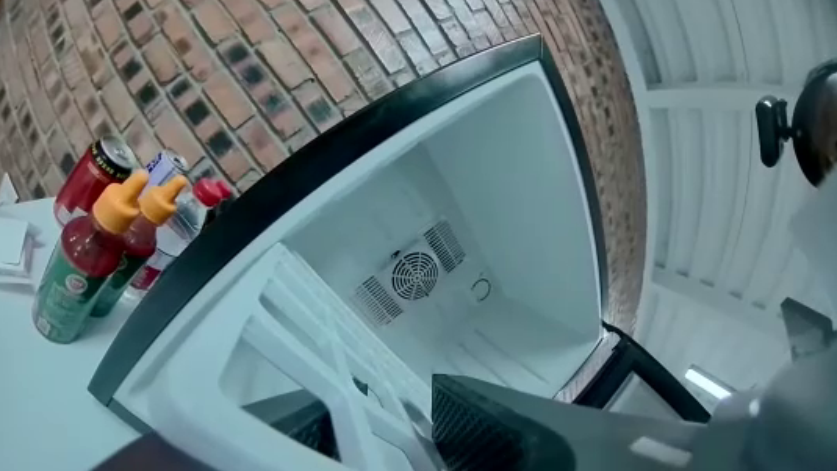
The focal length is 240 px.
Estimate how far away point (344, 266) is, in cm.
34.2
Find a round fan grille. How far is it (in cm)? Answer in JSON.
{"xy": [415, 273], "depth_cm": 37.3}
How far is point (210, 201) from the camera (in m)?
0.22
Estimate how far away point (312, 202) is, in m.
0.12
